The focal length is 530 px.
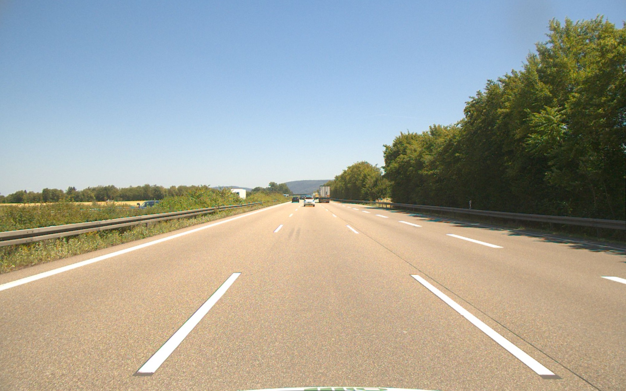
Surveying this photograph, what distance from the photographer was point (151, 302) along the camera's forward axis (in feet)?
24.8

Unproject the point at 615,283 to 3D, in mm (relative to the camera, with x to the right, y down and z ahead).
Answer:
(5365, 1572, 9489)

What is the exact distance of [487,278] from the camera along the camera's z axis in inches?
400

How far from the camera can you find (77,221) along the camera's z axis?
50.1 ft

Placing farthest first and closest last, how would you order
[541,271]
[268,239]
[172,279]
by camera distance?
[268,239] → [541,271] → [172,279]

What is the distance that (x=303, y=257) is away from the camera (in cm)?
1328

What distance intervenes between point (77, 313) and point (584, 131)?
21.0 meters

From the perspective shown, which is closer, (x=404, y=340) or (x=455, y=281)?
(x=404, y=340)

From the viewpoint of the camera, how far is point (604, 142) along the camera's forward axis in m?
20.6

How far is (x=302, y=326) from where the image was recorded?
6184 mm

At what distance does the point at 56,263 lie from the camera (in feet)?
39.0

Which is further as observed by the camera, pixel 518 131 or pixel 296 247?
pixel 518 131

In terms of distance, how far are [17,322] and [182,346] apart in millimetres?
2590

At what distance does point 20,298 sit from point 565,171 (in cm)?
2457

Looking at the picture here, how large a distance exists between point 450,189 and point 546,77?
70.2 ft

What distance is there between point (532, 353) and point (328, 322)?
7.67 ft

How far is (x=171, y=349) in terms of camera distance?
208 inches

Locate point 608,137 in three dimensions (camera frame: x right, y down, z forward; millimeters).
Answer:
(11366, -2022, 20568)

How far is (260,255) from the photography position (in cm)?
1375

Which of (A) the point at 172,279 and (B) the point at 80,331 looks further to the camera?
(A) the point at 172,279

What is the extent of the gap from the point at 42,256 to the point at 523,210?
1058 inches

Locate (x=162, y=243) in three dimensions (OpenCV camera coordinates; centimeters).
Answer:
(-502, 157, 1695)

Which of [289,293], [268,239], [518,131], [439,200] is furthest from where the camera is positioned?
[439,200]
